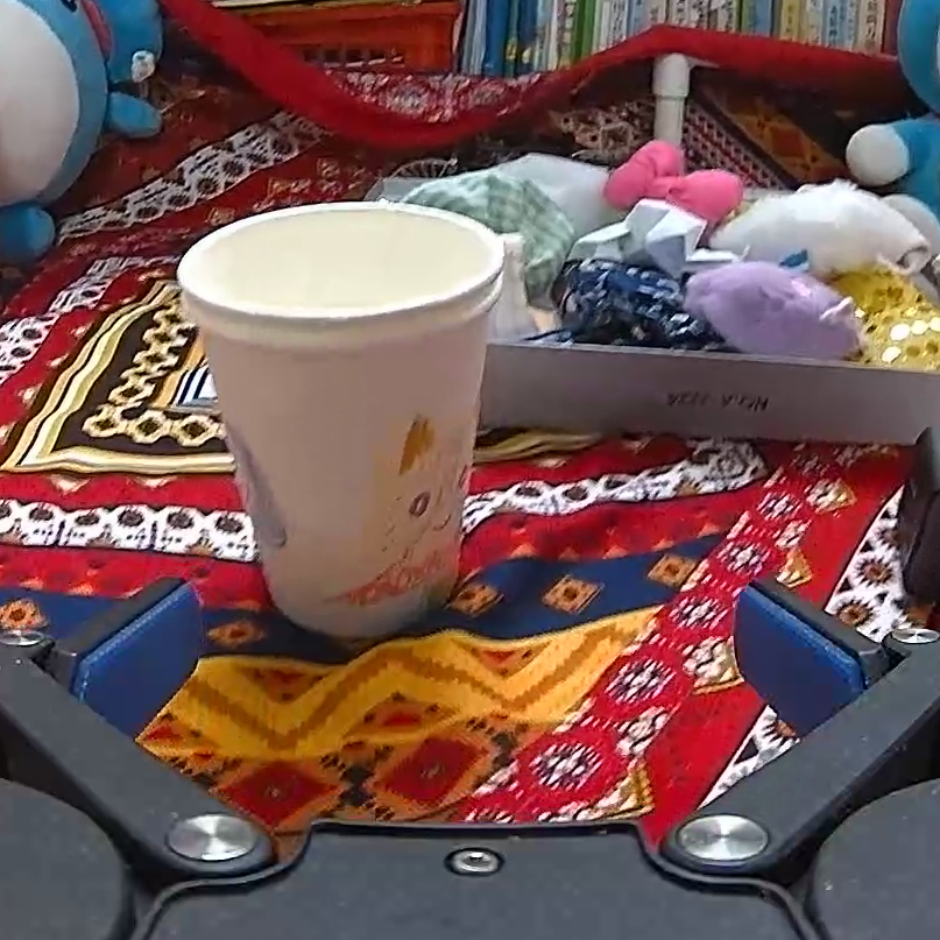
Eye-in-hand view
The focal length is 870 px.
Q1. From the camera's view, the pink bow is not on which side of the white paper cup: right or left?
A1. Left

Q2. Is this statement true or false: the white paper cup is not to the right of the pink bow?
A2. True

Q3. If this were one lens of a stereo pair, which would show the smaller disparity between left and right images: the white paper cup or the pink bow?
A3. The pink bow

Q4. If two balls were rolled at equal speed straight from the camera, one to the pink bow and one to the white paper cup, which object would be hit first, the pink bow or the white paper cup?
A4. The white paper cup

